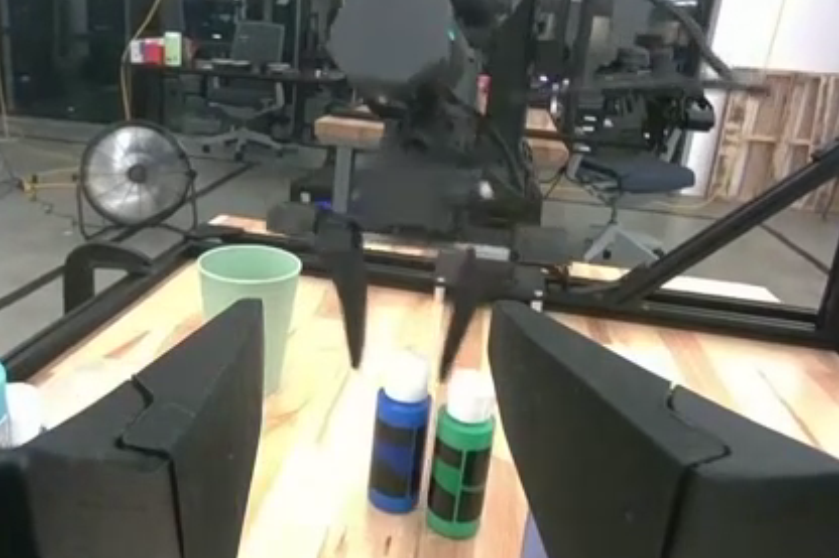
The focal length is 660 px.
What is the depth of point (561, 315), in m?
0.715
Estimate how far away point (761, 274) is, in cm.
309.0
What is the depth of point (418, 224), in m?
0.349
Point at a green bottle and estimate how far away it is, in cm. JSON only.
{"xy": [466, 424], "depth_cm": 37.2}
